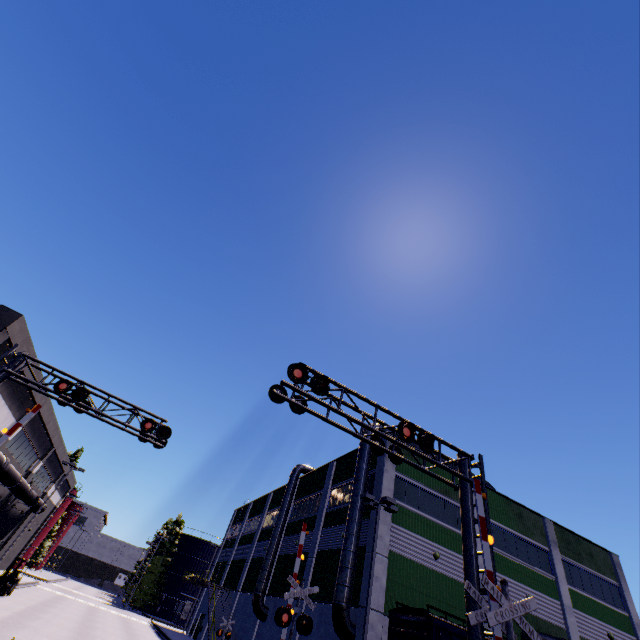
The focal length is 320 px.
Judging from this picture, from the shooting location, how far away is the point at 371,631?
53.7 feet

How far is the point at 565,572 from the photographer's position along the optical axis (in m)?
24.9

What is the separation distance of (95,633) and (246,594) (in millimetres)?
13668

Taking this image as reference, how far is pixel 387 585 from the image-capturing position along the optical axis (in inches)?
715

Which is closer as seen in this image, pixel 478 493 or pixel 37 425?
pixel 478 493

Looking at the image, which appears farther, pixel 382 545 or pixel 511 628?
pixel 382 545

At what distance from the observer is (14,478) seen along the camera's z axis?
941 inches

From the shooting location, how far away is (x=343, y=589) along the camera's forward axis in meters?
17.7

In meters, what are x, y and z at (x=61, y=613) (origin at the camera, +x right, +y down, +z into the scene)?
(-20.70, 23.50, 25.62)

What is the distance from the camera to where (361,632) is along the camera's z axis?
54.1ft

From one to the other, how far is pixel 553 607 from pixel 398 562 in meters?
13.4

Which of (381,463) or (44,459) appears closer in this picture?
(381,463)

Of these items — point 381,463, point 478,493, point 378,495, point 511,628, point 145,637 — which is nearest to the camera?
point 511,628

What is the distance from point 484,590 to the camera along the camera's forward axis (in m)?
9.30

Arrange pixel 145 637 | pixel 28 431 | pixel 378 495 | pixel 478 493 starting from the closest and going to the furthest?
pixel 478 493 → pixel 378 495 → pixel 28 431 → pixel 145 637

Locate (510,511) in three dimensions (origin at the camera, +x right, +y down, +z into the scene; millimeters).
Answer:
(15208, 15288, 25547)

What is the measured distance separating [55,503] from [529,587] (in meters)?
56.4

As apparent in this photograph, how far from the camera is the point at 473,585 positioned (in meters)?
9.30

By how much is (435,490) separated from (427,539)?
339 centimetres

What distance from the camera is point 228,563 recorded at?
41062 mm

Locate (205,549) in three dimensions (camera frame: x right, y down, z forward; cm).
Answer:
(-2220, 4449, 6203)

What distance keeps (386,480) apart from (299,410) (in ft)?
46.6

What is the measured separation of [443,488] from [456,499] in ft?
4.14
